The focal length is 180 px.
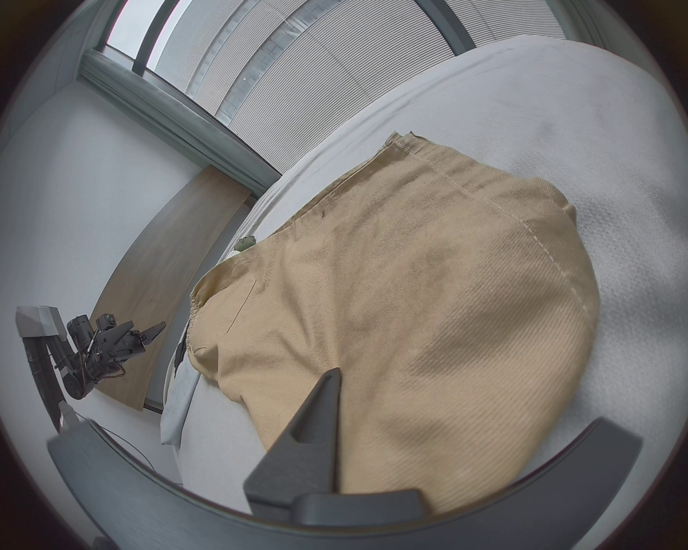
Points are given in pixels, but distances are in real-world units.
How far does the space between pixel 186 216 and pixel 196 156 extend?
51.6 cm

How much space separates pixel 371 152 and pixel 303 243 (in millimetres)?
169

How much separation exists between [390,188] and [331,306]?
0.123 metres

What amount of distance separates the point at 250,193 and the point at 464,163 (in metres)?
1.467

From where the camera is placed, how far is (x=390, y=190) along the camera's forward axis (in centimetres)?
16.6

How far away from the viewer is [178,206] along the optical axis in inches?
32.81

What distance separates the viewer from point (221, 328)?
9.31 inches

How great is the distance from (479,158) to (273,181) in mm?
1352

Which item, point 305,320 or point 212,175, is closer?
point 305,320

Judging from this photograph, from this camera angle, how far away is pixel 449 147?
12.8 centimetres

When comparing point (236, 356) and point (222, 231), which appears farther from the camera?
point (222, 231)

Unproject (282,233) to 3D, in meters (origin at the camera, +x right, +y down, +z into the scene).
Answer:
(-0.102, -0.071, 0.297)

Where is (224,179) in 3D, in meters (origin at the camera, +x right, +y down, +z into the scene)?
(-0.851, -0.692, 1.097)

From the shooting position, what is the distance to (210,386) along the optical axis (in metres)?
0.232

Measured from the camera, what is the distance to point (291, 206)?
38.7 centimetres

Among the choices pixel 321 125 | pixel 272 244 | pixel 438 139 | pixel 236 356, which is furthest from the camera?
pixel 321 125

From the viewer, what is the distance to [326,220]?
0.760 ft

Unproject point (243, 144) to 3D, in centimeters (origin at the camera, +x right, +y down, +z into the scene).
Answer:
(-68.2, -89.3, 100.6)

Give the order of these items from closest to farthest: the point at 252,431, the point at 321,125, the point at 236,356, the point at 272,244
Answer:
1. the point at 252,431
2. the point at 236,356
3. the point at 272,244
4. the point at 321,125

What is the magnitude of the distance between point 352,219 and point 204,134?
4.496ft

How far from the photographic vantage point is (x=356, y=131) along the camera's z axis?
0.389 m

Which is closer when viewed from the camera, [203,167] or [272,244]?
[272,244]

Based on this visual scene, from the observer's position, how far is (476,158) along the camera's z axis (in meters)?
0.108
